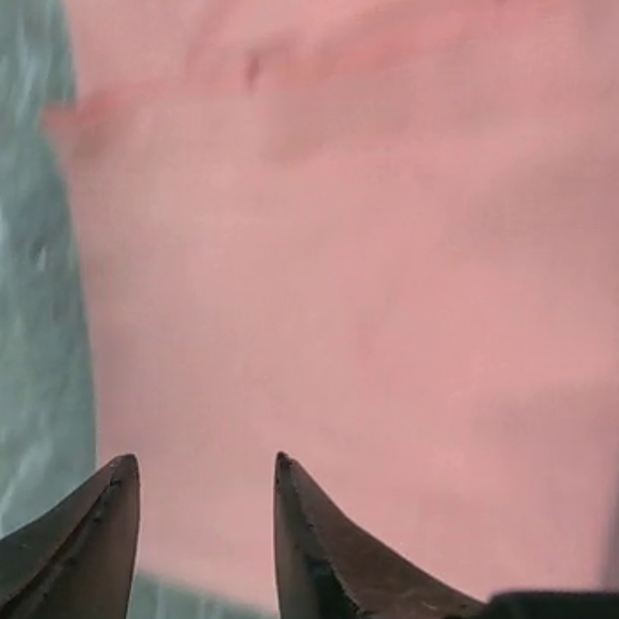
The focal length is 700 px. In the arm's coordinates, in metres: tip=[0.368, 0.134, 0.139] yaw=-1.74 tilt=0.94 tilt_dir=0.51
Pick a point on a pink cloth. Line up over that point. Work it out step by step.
Pink cloth: pixel (362, 185)
Spot straight below the gripper: (449, 388)
Gap right in the image ≈ -0.035 m
Gap up in the image ≈ 0.069 m
Image right, in the arm's axes = (cos(yaw), sin(yaw)) = (cos(-1.74), sin(-1.74)) = (-0.168, -0.986)
Image up, in the arm's axes = (-sin(yaw), cos(yaw)) = (0.986, -0.168)
Move = gap right × image right + gap up × image up = -0.035 × (-0.168, -0.986) + 0.069 × (0.986, -0.168) = (0.074, 0.023) m
Goal = tip + move = (0.368, 0.134) + (0.074, 0.023) = (0.442, 0.157) m
Length of the move = √(0.074² + 0.023²) = 0.077 m
Lined up already (within 0.02 m)? 0.077 ≥ 0.02, so no
